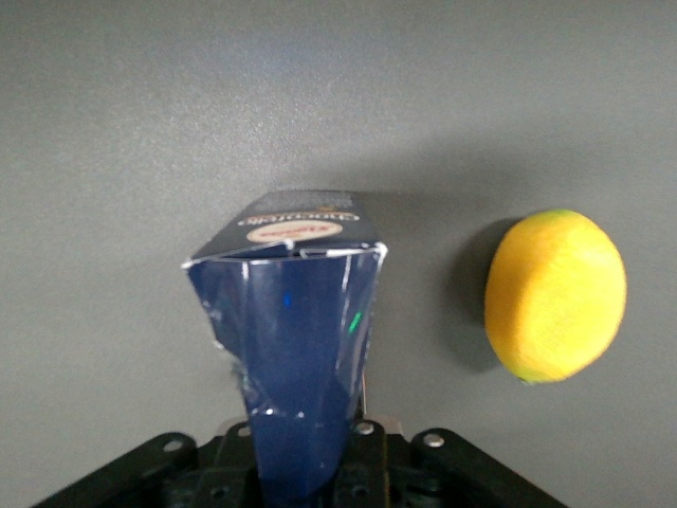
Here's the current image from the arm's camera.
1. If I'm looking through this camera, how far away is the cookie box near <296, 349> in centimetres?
8.5
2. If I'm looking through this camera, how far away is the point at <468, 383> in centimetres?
23.5
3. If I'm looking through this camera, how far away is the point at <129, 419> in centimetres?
23.2
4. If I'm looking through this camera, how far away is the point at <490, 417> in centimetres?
24.3
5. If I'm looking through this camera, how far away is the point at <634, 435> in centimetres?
25.3
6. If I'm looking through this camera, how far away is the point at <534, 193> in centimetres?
20.4
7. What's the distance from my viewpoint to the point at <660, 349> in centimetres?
23.4
